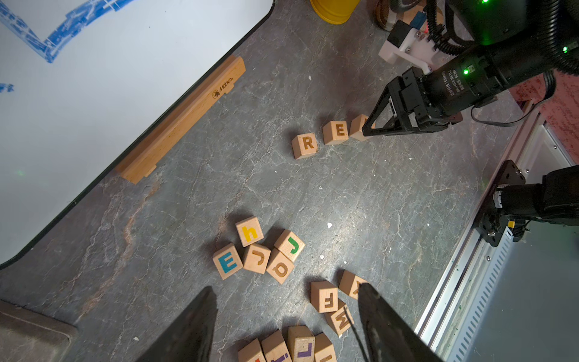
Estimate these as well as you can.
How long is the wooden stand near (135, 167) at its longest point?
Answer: 18.9 cm
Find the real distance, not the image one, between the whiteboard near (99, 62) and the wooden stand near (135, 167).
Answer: 9.3 cm
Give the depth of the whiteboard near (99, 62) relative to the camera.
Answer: 16.4 cm
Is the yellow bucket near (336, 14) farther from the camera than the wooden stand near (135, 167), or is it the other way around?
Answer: the yellow bucket
